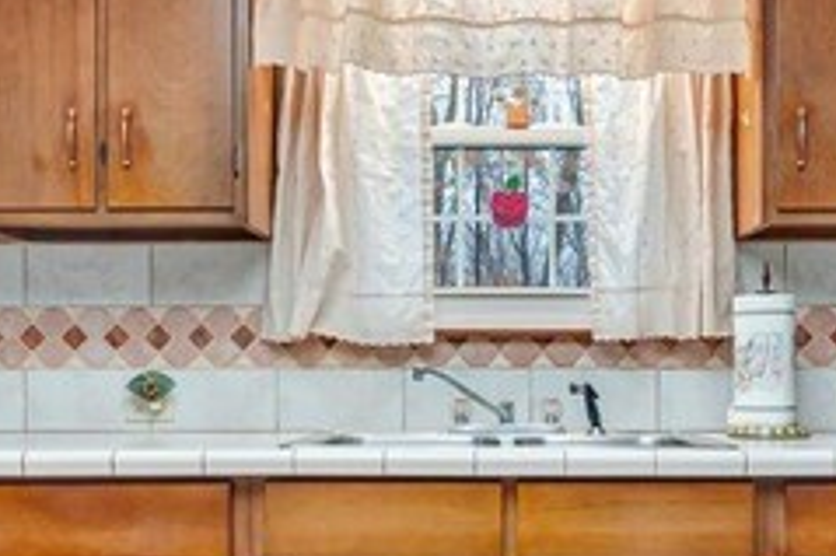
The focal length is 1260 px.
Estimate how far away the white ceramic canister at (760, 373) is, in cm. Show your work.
Edges: (764, 291), (763, 438)
Actual size ~ 30.0 cm
Size in pixels = sqrt((764 - 763)**2 + (438 - 291)**2) = 147 px
Distance from the camera = focal length * actual size / size in pixels = 1260 * 30.0 / 147 = 257.1 cm
